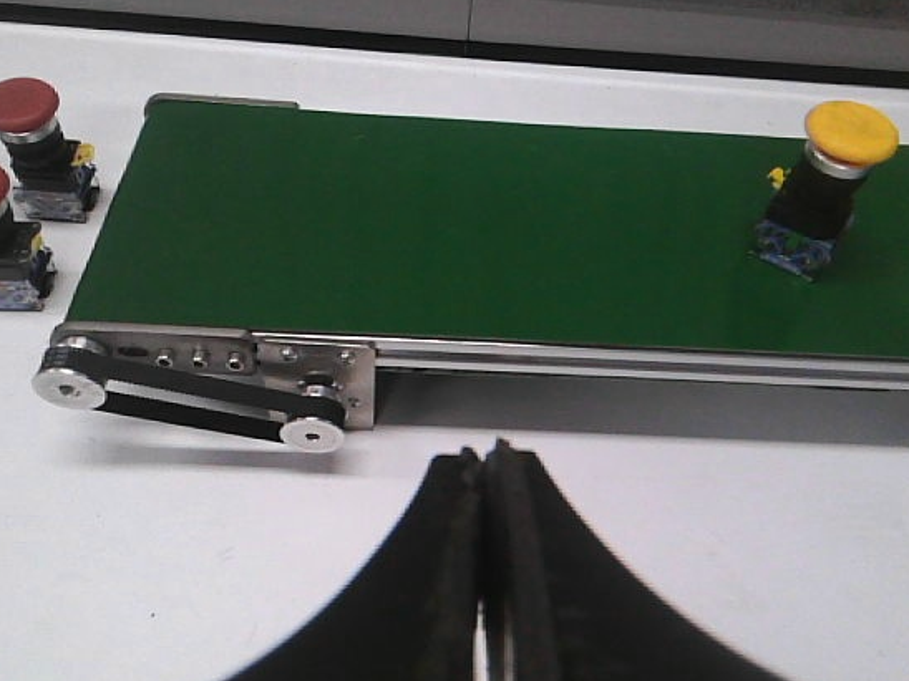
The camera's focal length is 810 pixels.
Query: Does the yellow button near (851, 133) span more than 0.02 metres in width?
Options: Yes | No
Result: Yes
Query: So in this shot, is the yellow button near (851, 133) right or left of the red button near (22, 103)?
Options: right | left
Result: right
